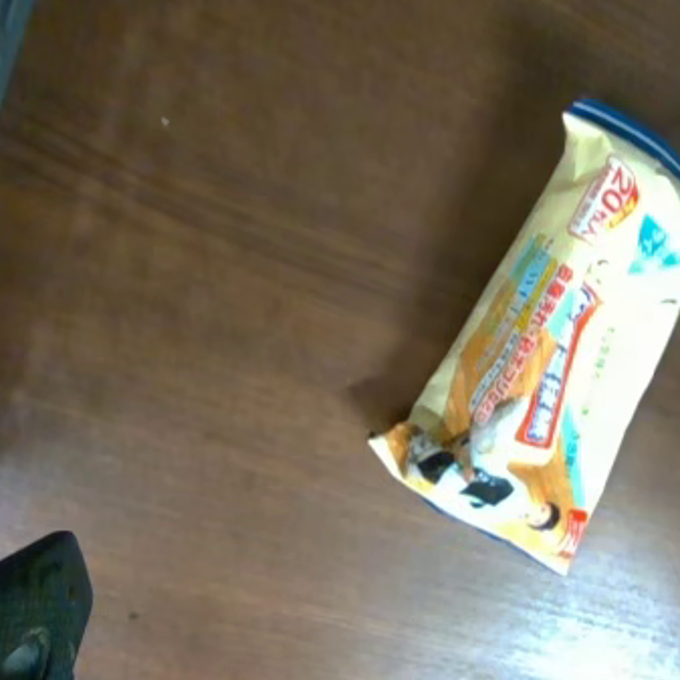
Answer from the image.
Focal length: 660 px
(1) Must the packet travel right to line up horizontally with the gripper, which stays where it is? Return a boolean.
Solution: False
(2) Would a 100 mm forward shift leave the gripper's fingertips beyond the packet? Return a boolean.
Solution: False
